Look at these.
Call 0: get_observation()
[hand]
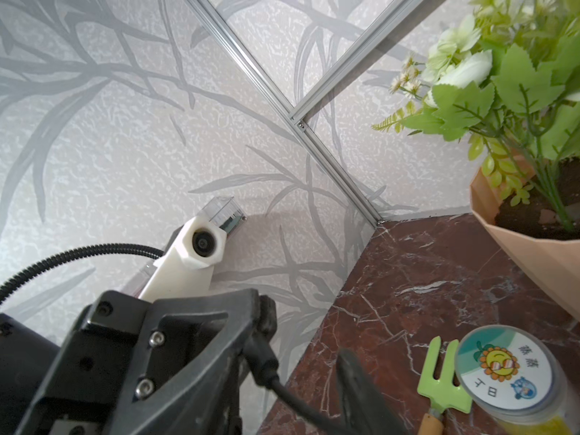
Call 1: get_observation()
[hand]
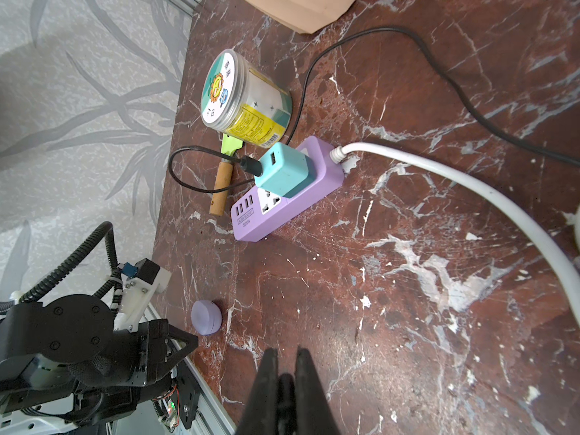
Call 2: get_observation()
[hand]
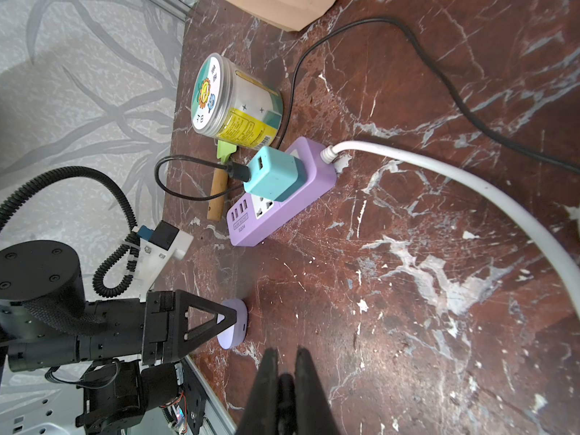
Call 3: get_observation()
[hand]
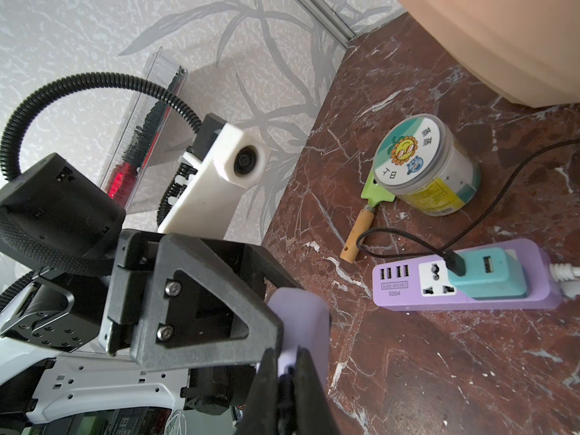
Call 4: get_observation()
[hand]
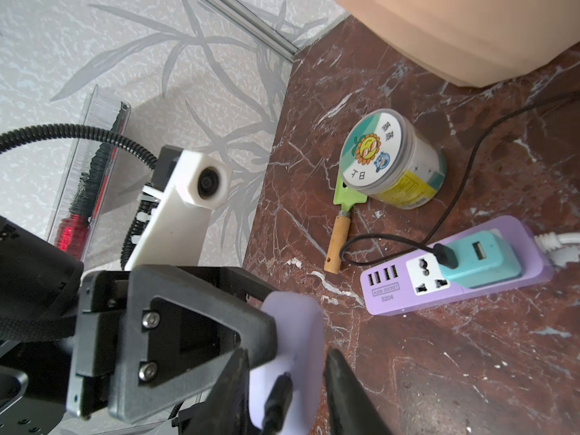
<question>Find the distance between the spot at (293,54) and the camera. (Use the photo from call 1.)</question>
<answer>Somewhere near 0.330m.</answer>
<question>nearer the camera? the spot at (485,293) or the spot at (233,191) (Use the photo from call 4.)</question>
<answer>The spot at (485,293), it seems.</answer>
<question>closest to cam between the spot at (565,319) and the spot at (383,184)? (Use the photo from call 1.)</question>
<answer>That would be the spot at (565,319).</answer>
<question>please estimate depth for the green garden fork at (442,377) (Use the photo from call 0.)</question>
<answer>Approximately 0.352m.</answer>
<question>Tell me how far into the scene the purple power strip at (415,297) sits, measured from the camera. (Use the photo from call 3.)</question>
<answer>I'd say 0.269m.</answer>
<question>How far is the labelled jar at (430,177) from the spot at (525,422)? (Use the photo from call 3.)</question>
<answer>I'd say 0.203m.</answer>
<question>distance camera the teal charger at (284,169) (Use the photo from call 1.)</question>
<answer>That's 0.211m.</answer>
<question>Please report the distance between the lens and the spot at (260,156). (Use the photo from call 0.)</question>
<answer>Around 0.664m.</answer>
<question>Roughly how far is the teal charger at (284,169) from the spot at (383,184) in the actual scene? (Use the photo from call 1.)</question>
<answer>Roughly 0.091m in a straight line.</answer>
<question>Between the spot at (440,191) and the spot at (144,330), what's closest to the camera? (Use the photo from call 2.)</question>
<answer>The spot at (440,191) is in front.</answer>
